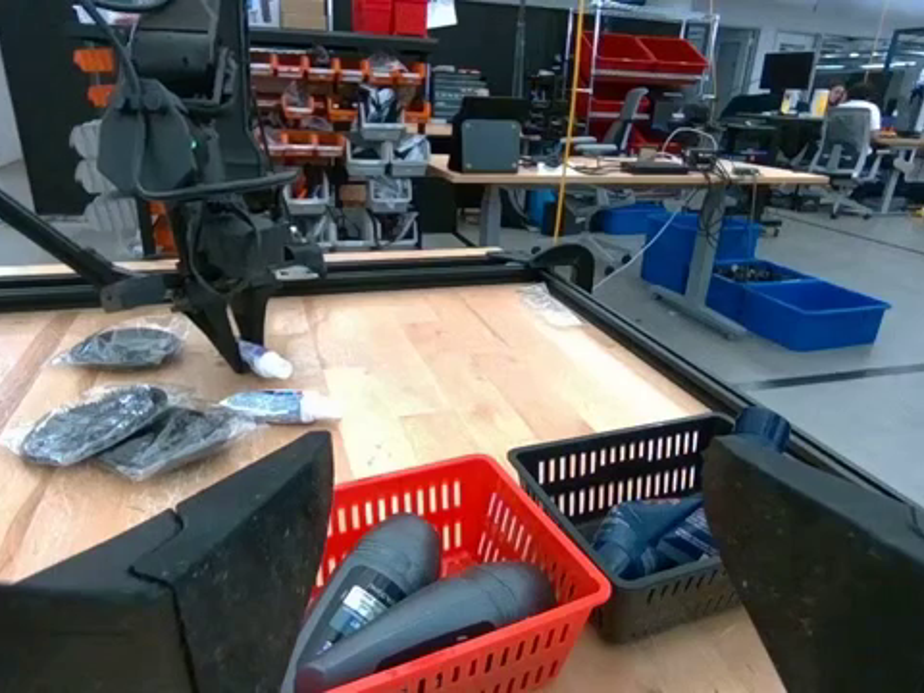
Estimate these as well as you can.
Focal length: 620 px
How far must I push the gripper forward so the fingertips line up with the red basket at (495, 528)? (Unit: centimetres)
Approx. 17 cm.
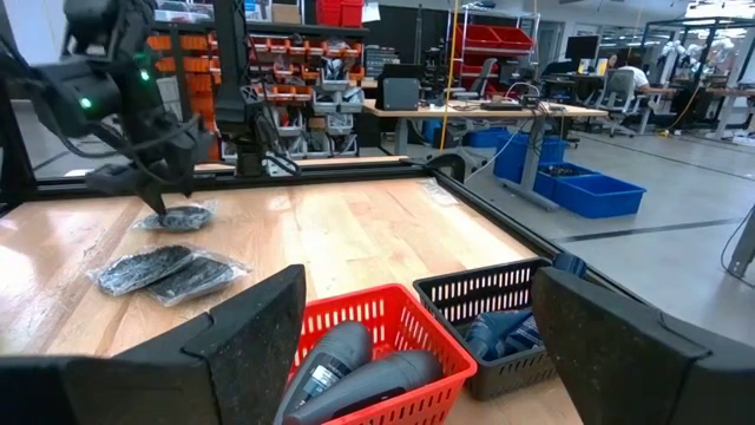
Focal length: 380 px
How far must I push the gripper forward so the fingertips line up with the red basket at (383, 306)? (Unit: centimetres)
Approx. 18 cm.
